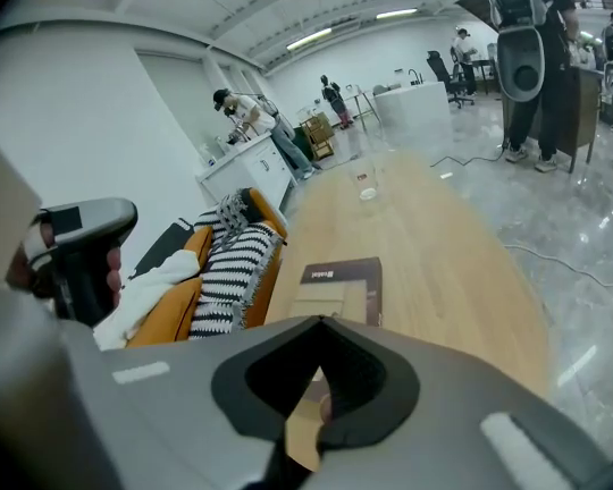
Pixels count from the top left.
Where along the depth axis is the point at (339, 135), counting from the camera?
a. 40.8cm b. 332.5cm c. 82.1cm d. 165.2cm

b

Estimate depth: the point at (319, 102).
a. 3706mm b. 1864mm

a

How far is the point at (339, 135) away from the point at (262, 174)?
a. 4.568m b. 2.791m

b

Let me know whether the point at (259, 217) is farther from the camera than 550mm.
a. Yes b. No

a

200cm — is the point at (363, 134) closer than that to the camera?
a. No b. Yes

a

